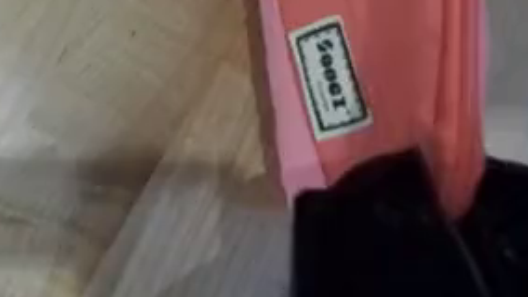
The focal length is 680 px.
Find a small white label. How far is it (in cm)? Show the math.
Pixel: (335, 104)
Endpoints: (312, 24), (344, 133)
Span in pixels = √((344 - 312)² + (133 - 24)²) = 114 px
Real span ≈ 3.6 cm
Depth = focal length × real span / span in pixels = 680 × 3.6 / 114 = 21.5 cm
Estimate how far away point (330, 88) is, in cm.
21.6
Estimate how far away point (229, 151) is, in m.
0.25
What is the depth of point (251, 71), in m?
0.26
